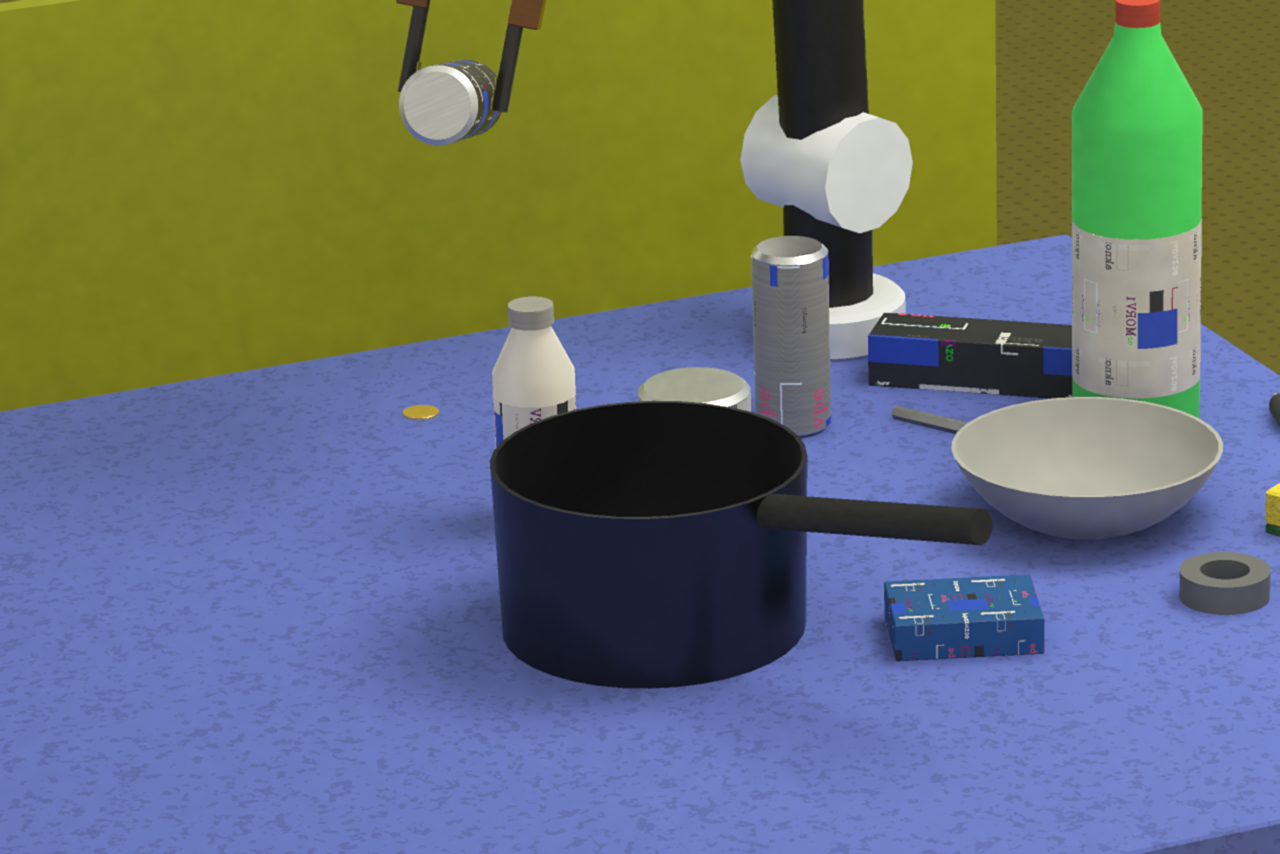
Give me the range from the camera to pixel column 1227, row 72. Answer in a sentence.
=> The distance between the lens and pixel column 1227, row 72 is 6.94 metres.
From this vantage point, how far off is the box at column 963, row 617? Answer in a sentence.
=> The estimated depth of the box at column 963, row 617 from the camera is 3.09 metres.
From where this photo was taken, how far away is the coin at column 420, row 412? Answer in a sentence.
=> The distance between the lens and the coin at column 420, row 412 is 3.51 metres.
